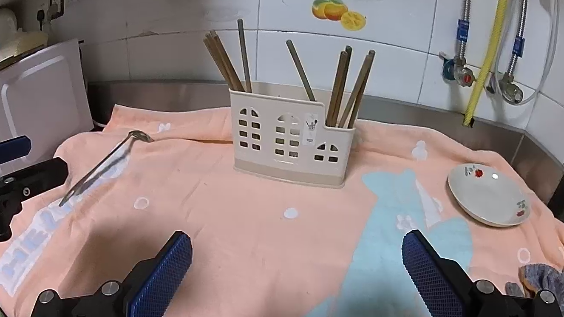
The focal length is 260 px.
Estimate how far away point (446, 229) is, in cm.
34.8
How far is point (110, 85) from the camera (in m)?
0.517
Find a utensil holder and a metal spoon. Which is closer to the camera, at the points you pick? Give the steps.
Utensil holder: at (282, 140), depth ≈ 39.5 cm
Metal spoon: at (136, 134), depth ≈ 45.7 cm
Comparison: 39.5 < 45.7
Closer: utensil holder
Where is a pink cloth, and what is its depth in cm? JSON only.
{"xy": [275, 247], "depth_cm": 31.5}
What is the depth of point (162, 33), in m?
0.467
